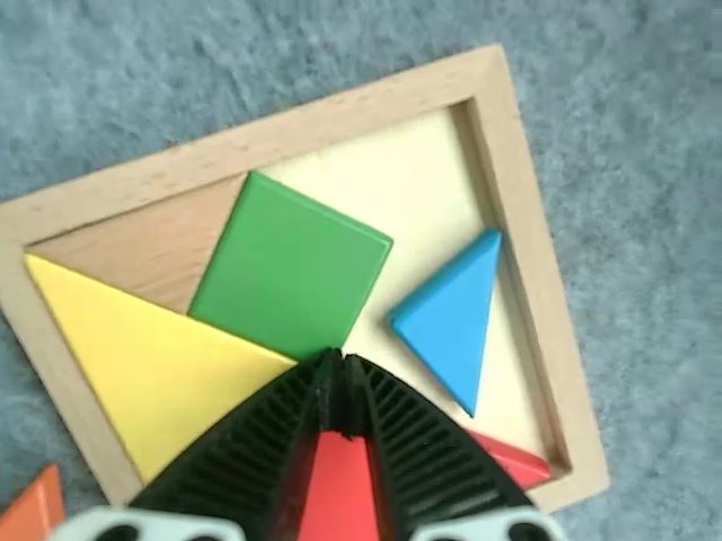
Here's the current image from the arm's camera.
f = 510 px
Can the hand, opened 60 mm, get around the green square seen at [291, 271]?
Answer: yep
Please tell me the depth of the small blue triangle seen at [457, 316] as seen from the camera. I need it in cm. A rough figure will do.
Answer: Around 12 cm.
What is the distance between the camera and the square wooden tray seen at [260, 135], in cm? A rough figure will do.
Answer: I'd estimate 11 cm.
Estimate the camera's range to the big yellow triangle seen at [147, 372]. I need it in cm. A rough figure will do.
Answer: About 11 cm from the camera.
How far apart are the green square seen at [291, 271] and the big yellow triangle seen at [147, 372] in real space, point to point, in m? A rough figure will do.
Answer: Somewhere around 0.04 m.
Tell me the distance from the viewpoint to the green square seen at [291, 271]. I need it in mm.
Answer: I'd estimate 113 mm.
